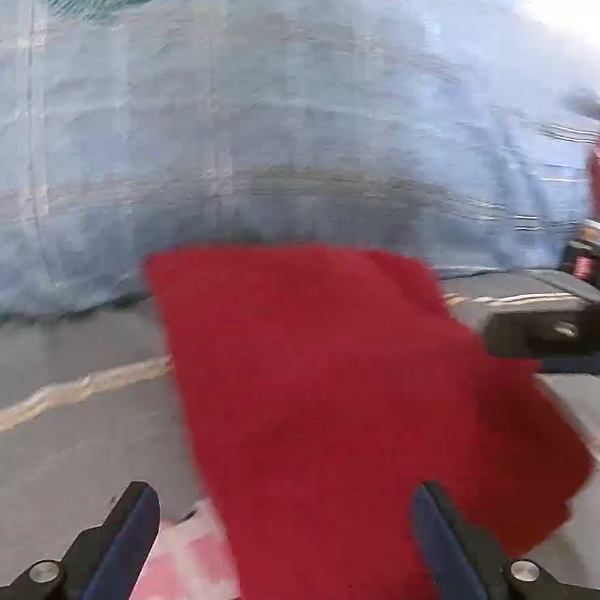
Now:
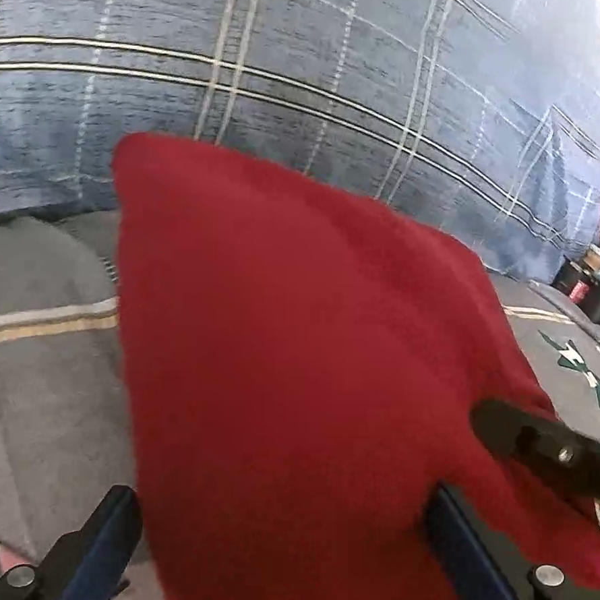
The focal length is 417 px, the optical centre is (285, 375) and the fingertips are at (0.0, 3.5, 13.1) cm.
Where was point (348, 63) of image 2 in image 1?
[308, 143]
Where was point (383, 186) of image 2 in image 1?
[367, 229]
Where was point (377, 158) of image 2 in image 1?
[354, 210]
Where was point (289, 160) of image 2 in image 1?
[283, 230]
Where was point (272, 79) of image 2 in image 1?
[253, 175]
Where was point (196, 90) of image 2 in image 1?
[203, 197]
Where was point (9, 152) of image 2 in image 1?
[81, 266]
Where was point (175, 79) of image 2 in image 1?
[186, 194]
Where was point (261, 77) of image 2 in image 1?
[245, 176]
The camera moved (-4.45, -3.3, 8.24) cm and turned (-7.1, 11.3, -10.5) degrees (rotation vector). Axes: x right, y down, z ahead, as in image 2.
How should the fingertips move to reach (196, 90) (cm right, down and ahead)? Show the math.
Same point in image 1: (203, 197)
Lens distortion: too large to triangulate
Depth ~ 19.8 cm
Right of the camera ~ -5.2 cm
Down from the camera ~ -16.7 cm
Offset = (right, down, depth) - fingertips = (-5.2, -16.7, 19.8) - (0.0, 3.5, 13.1) = (-5.2, -20.2, 6.7) cm
Between the fingers? no
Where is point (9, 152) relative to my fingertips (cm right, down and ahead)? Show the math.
Same point in image 1: (81, 266)
Lens distortion: too large to triangulate
Depth ~ 17.2 cm
Right of the camera ~ -15.7 cm
Down from the camera ~ -12.6 cm
Offset = (right, down, depth) - fingertips = (-15.7, -12.6, 17.2) - (0.0, 3.5, 13.1) = (-15.7, -16.1, 4.1) cm
Between the fingers? no
